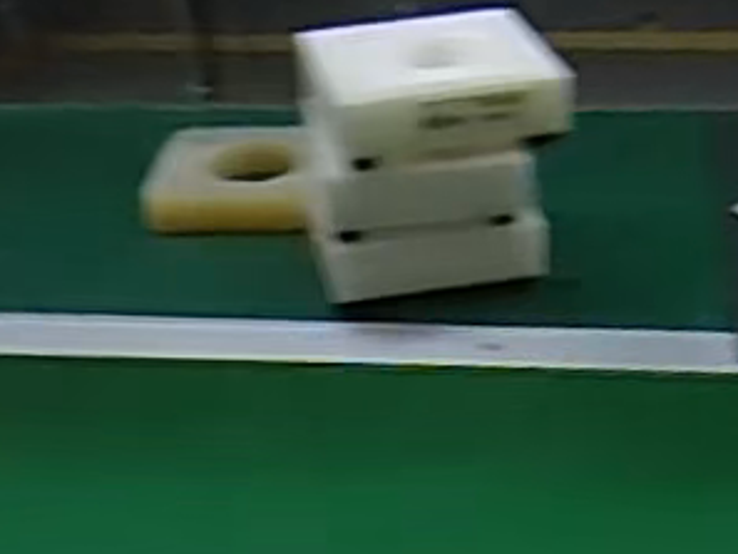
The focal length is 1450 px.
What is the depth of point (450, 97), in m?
0.88
